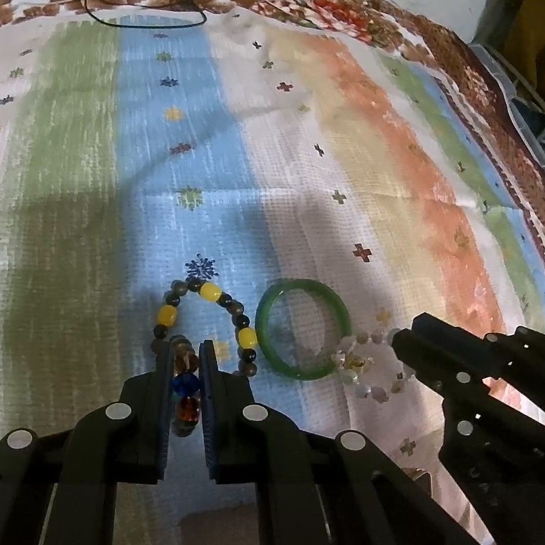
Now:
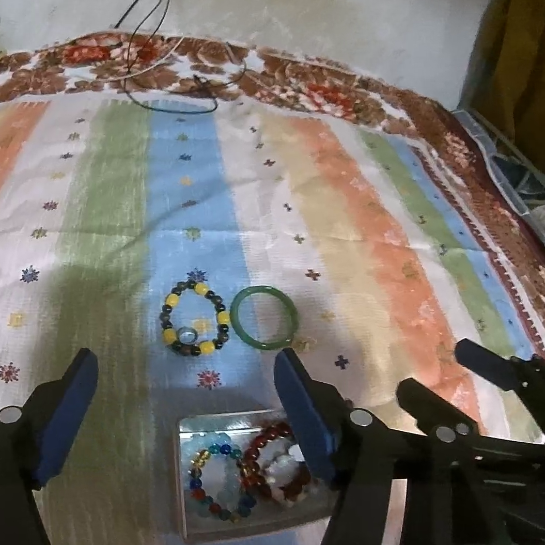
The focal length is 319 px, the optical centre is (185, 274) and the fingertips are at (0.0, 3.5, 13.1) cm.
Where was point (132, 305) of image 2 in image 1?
[106, 329]
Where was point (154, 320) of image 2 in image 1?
[141, 351]
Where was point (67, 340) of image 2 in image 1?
[18, 401]
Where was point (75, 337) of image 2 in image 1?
[27, 397]
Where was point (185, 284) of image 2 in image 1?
[185, 285]
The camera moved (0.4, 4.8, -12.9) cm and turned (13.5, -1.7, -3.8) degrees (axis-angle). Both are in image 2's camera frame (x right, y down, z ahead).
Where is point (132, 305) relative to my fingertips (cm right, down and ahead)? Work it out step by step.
Match in image 1: (106, 329)
Lens distortion: small
With the camera's turn undone = (106, 329) rotated by (-13.5, 1.7, 3.8) degrees = (105, 405)
Shift in y = 405 - 305 = 100 px
Pixels from centre = 405 - 274 = 131 px
Depth = (focal length * move down - pixels from centre * move ahead) / shift = (319 * 4.8 - 131 * (-12.9)) / 100 = (1531.2 - (-1689.9)) / 100 = 3221.1 / 100 = 32.2 cm
Right of the camera = (x - centre x) * depth / focal length = (132 - 185) * 32.2 / 319 = -5.3 cm
Down from the camera = (y - centre y) * depth / focal length = (305 - 274) * 32.2 / 319 = 3.1 cm
Offset = (right, down, depth) - fingertips = (-5.3, 3.1, 32.2) - (0.0, 3.5, 13.1) = (-5.3, -0.4, 19.1) cm
Is that point where the fingertips would close? no
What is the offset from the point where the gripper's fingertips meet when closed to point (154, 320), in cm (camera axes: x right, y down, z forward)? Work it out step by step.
Match in image 1: (141, 351)
Lens distortion: small
With the camera's turn undone = (141, 351) rotated by (-13.5, 1.7, 3.8) degrees = (139, 433)
Shift in y = 433 - 320 = 113 px
Pixels from centre = 433 - 274 = 159 px
Depth = (focal length * move down - pixels from centre * move ahead) / shift = (319 * 4.8 - 159 * (-12.9)) / 113 = (1531.2 - (-2051.1)) / 113 = 3582.3 / 113 = 31.7 cm
Right of the camera = (x - centre x) * depth / focal length = (154 - 185) * 31.7 / 319 = -3.1 cm
Down from the camera = (y - centre y) * depth / focal length = (320 - 274) * 31.7 / 319 = 4.6 cm
Offset = (right, down, depth) - fingertips = (-3.1, 4.6, 31.7) - (0.0, 3.5, 13.1) = (-3.1, 1.1, 18.6) cm
Is that point where the fingertips would close? no
